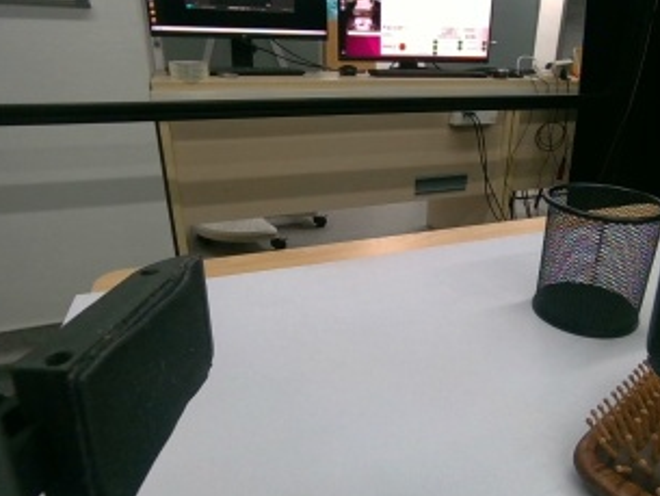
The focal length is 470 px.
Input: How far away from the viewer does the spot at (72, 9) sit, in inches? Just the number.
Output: 46.5
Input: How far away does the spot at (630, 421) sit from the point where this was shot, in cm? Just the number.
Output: 22.6
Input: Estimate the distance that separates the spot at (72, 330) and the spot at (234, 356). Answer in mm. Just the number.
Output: 273
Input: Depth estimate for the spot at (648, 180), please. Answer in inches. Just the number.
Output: 56.1
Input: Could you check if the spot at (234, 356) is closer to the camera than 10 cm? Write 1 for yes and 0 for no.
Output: 0
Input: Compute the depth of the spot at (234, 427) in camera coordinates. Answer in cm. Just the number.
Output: 26.7
